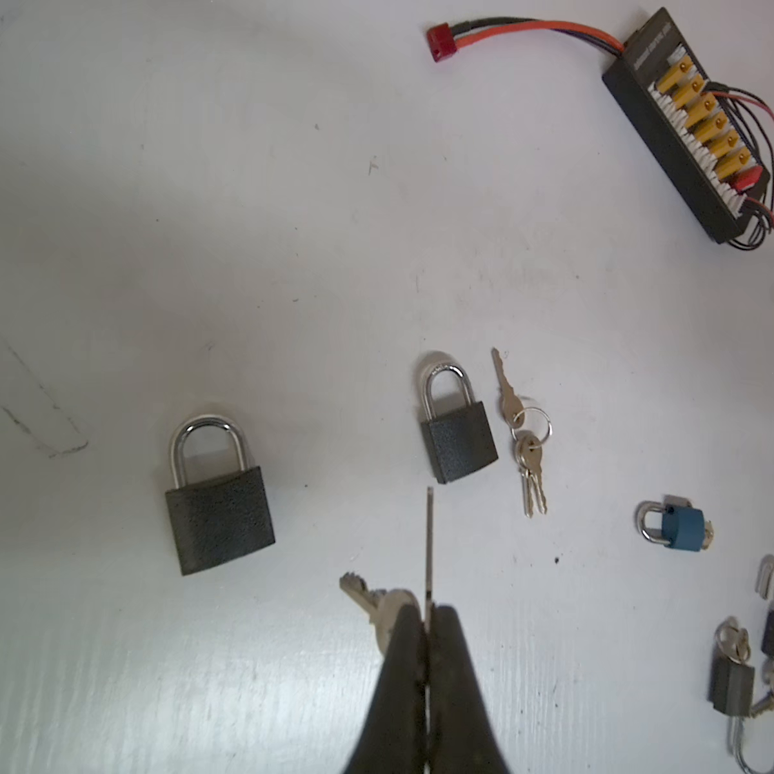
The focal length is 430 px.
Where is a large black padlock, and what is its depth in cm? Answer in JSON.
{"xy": [218, 509], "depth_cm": 15.6}
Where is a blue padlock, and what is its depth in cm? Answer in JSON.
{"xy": [687, 533], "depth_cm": 26.0}
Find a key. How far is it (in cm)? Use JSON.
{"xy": [511, 404], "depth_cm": 22.4}
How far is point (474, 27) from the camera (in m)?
0.23
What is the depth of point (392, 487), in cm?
19.5
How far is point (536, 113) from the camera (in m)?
0.25
